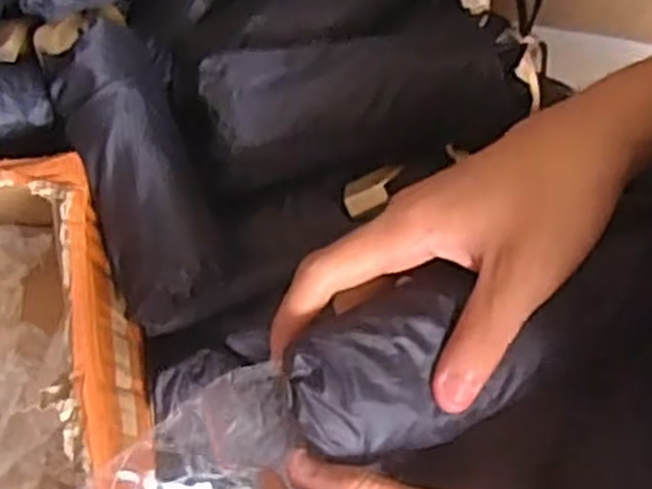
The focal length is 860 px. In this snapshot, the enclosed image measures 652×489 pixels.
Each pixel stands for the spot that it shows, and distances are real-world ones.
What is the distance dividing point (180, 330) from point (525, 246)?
0.25 meters

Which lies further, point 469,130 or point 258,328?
point 258,328

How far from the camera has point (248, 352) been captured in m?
0.51

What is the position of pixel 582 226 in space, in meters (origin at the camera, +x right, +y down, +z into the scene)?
(0.091, -0.006, 0.311)

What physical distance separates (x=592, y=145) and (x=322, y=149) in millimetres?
155

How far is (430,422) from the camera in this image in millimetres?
319

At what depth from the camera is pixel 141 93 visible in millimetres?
451

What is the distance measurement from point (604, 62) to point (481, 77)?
294 millimetres

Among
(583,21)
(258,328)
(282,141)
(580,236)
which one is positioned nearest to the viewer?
(580,236)

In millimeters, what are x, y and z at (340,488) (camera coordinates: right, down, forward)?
(5, 84, 292)

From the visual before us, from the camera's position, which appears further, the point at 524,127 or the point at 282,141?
the point at 282,141

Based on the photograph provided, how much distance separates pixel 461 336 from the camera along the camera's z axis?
0.32m

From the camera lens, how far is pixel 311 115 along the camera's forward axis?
1.393 feet

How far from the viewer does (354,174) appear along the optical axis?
44.7cm

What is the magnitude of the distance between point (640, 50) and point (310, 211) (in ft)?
1.19

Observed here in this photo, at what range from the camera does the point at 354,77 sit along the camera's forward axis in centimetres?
42.5

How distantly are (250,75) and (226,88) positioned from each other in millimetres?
13

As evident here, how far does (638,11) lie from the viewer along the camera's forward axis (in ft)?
2.06

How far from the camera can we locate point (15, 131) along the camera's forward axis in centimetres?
46.9

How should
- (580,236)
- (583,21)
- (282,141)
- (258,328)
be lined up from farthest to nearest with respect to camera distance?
(583,21) → (258,328) → (282,141) → (580,236)

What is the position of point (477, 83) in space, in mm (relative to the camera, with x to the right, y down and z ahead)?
(75, -80, 441)

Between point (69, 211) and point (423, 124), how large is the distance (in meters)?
0.18

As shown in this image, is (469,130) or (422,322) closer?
(422,322)
